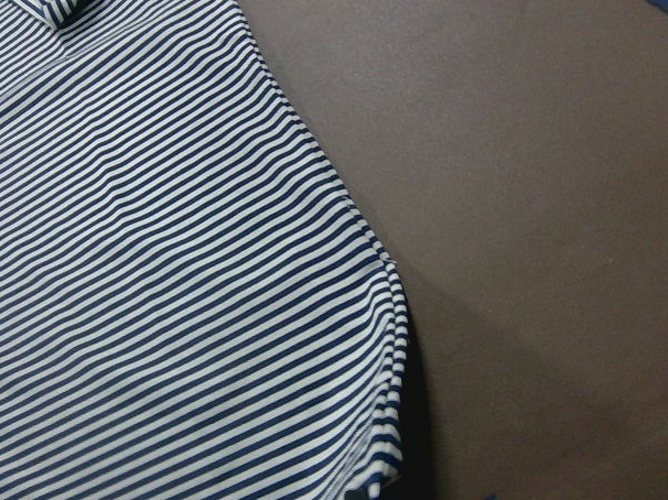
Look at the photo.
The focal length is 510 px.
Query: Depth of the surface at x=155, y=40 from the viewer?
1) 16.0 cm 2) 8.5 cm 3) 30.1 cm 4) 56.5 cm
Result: 3) 30.1 cm
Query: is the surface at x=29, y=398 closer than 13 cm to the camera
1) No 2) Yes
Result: 1) No
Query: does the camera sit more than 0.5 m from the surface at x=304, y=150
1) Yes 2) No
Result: 2) No
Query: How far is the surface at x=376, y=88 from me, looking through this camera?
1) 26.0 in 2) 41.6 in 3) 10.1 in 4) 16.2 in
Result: 3) 10.1 in
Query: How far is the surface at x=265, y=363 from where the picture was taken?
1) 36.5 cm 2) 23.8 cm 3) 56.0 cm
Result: 2) 23.8 cm
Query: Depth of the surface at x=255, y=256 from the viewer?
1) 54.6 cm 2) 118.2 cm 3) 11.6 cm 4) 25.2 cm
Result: 4) 25.2 cm
